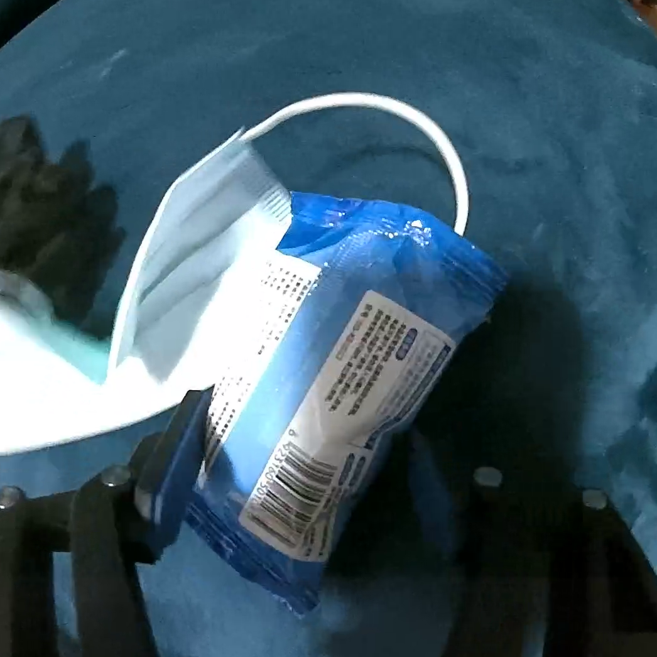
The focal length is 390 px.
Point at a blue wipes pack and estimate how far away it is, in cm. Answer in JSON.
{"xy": [365, 298], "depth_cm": 8.9}
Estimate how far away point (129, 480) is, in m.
0.074
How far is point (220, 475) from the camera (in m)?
0.096
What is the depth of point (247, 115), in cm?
16.7
